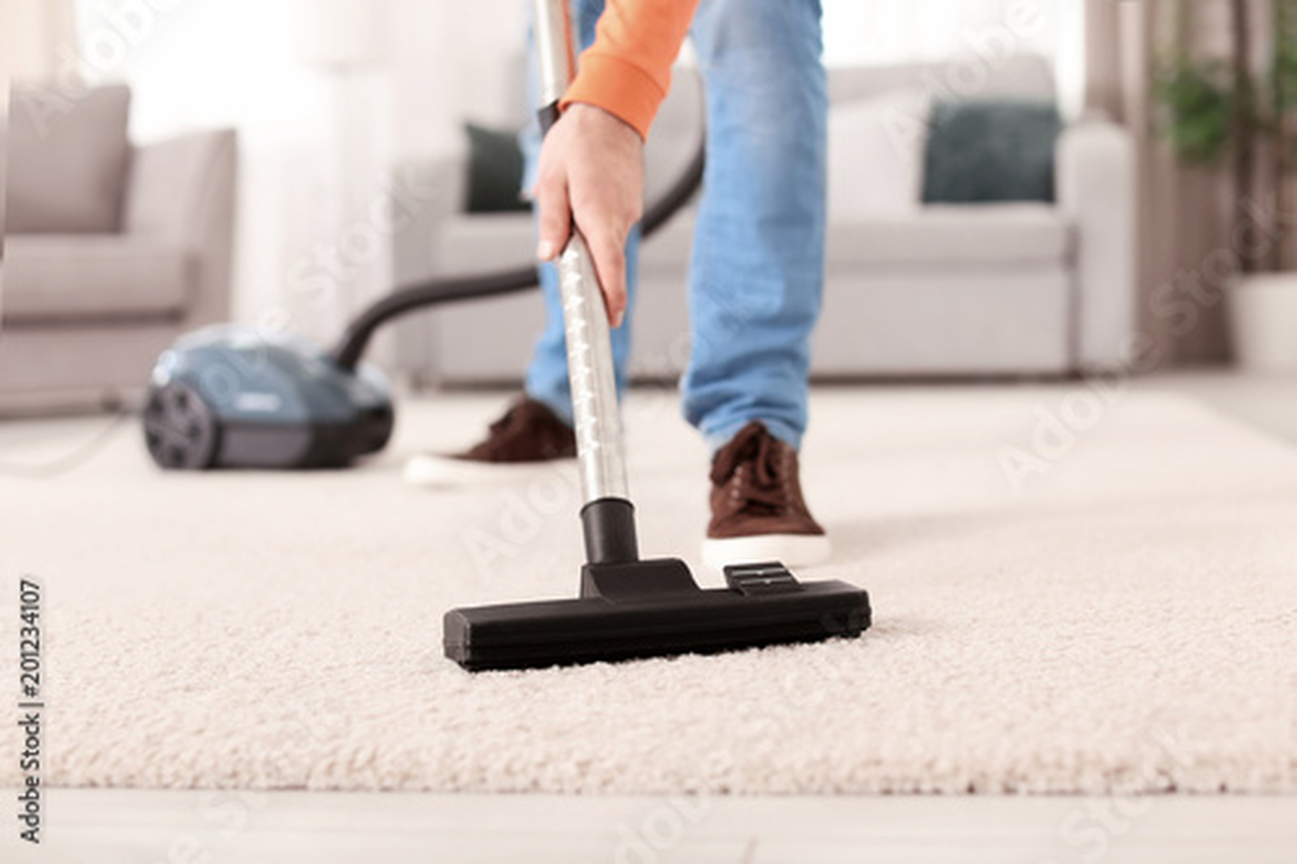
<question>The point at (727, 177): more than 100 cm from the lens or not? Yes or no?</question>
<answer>Yes</answer>
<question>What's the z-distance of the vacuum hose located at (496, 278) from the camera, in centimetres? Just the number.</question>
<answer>392</answer>
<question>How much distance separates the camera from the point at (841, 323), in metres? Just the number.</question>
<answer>5.72</answer>
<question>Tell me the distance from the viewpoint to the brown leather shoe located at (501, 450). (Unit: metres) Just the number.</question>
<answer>3.72</answer>
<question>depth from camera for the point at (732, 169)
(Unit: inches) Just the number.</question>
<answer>126</answer>
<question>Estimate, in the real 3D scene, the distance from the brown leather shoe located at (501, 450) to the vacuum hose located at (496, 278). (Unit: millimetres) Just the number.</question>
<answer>345</answer>
